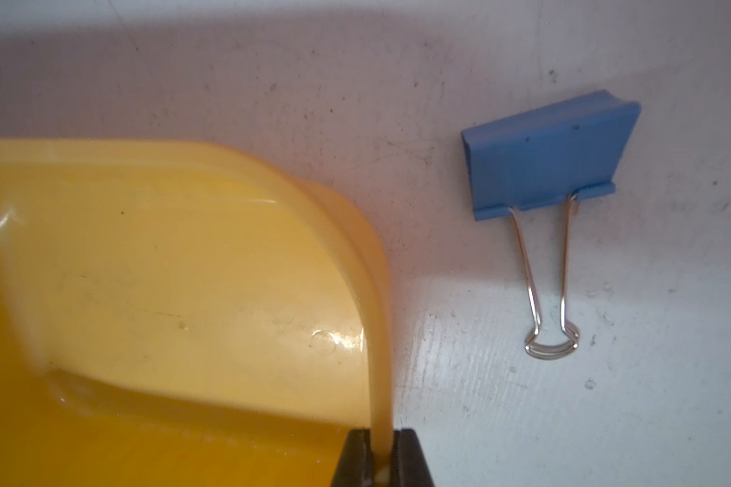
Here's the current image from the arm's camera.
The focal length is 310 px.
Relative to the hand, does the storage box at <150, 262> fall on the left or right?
left

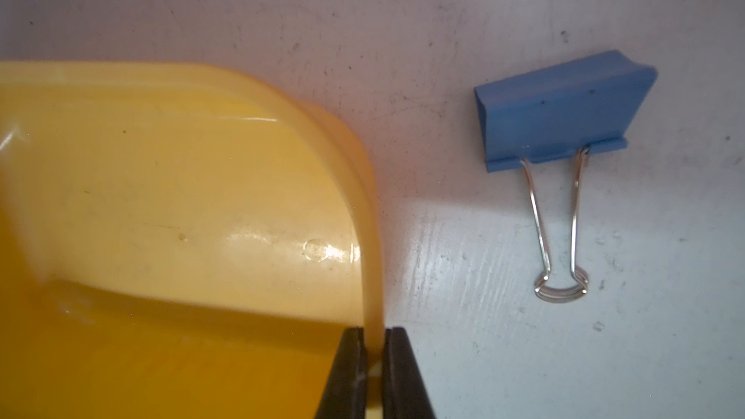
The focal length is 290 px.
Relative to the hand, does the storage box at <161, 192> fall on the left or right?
left

